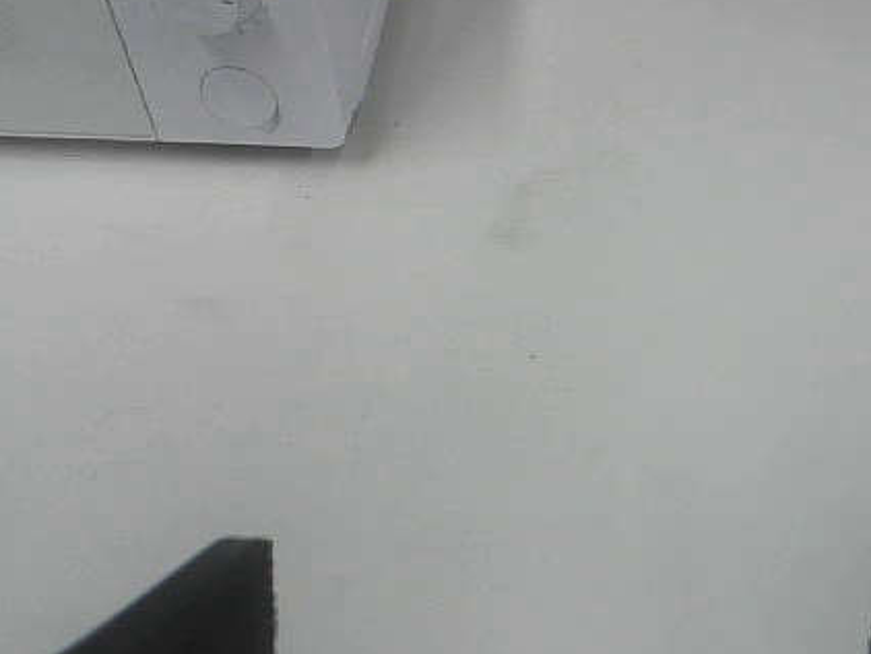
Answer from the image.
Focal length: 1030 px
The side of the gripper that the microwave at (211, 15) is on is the left.
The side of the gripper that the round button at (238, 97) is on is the left.
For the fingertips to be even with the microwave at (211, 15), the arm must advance 0.357 m.
